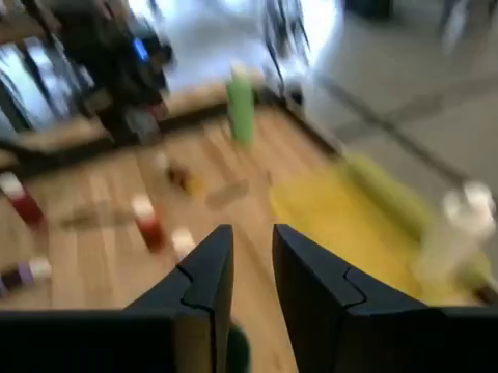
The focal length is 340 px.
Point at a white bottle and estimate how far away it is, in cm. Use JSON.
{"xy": [455, 238], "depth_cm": 38.4}
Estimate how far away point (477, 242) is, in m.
0.384
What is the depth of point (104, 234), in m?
0.575
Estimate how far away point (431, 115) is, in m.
2.097
